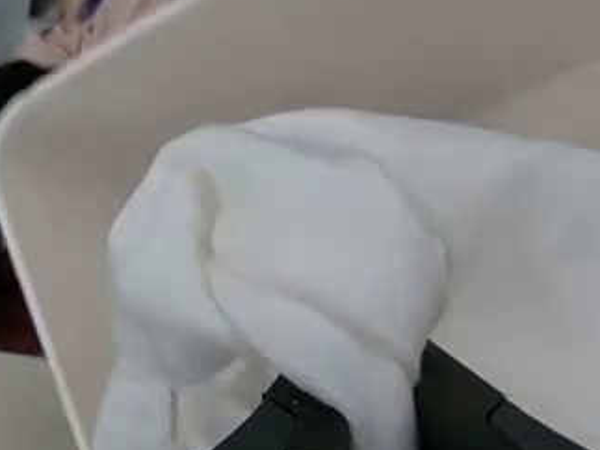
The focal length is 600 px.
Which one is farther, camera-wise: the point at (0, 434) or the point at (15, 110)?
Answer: the point at (0, 434)
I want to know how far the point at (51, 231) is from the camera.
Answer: ~19.8cm
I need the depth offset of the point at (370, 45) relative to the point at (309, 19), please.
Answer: ~3.0cm
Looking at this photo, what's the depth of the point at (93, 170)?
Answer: ~22.3cm
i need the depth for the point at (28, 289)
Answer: ~18.2cm
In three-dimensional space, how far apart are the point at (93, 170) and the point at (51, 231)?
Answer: ~3.4cm
